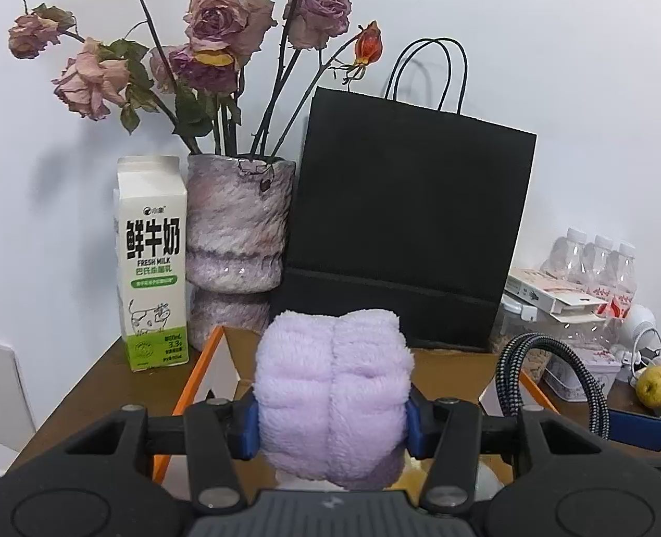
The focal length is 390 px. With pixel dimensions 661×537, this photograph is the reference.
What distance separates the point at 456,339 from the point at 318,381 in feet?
1.20

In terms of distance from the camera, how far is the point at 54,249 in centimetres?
53.2

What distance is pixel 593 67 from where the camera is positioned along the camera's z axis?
1.475 feet

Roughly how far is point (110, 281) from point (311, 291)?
346 mm

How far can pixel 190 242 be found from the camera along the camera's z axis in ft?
1.34

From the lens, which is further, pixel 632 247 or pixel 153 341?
pixel 632 247

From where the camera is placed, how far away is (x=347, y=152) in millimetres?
400

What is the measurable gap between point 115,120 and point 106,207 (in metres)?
0.13

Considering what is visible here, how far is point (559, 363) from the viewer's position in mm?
480

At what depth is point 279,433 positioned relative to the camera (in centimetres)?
11.4

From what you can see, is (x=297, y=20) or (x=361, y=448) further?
(x=297, y=20)

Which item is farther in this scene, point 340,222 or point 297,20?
point 340,222

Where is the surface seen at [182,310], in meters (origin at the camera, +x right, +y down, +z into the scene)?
(-0.165, 0.045, 0.411)

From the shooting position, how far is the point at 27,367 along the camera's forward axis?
59.9 centimetres

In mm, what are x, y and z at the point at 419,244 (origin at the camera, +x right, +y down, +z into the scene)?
(98, -27, 422)

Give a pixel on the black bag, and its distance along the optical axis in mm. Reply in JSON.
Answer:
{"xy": [403, 212], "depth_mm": 415}

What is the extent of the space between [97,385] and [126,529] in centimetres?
39.3

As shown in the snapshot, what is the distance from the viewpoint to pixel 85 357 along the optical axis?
58.9 cm
